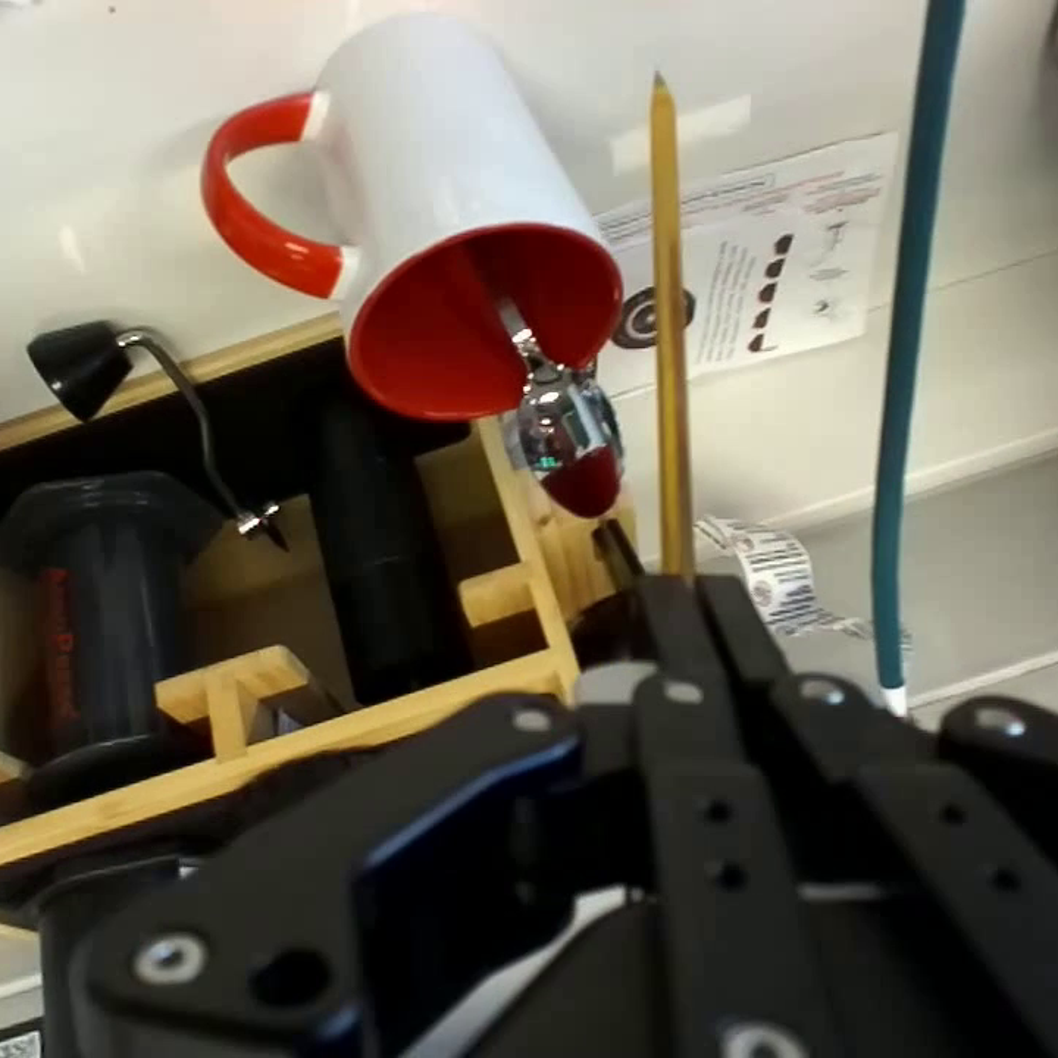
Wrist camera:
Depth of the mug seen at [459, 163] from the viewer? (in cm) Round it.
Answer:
Approx. 32 cm
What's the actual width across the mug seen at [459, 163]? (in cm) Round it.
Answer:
Approx. 9 cm
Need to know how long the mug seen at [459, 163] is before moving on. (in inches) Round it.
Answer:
Approx. 5 in
